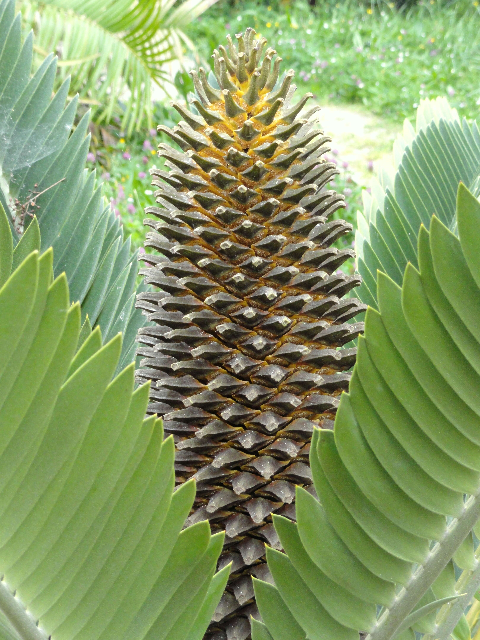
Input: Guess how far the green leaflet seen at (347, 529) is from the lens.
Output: About 60.2 centimetres.
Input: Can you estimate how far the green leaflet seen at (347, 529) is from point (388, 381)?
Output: 9.9 centimetres
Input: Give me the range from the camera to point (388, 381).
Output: About 57.9 centimetres.
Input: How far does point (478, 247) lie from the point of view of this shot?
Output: Around 54.9 centimetres.
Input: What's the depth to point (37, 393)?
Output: Maybe 51.9 centimetres.
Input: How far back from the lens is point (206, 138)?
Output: 70.8 centimetres.
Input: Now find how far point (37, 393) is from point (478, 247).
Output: I'd say 26.0 centimetres.
